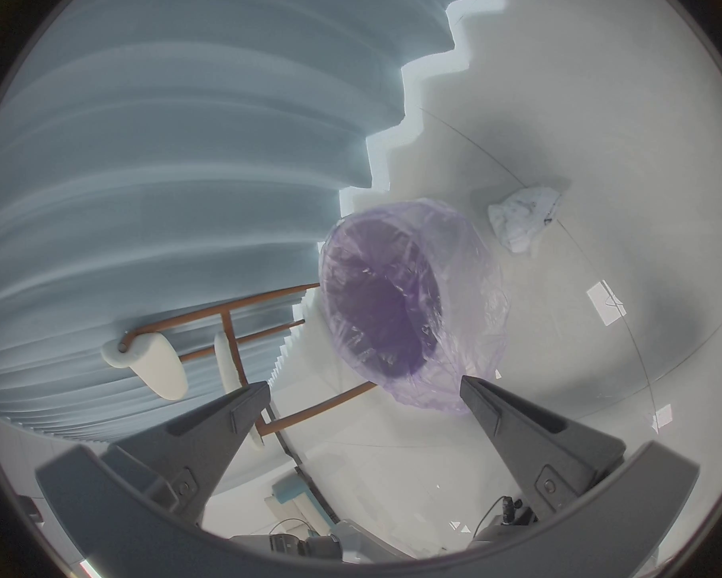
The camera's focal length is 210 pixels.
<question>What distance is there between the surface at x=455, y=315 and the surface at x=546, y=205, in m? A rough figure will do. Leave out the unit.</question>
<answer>0.24</answer>
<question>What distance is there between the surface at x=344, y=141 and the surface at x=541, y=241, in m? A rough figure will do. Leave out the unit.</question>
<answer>0.46</answer>
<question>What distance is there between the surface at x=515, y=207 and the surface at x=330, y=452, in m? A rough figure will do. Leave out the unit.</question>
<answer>1.71</answer>
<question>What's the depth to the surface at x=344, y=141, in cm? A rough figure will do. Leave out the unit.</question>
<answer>42</answer>
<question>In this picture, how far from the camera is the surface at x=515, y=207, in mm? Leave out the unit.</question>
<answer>263</answer>
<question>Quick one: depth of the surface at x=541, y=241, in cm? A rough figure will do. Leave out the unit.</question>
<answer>27</answer>
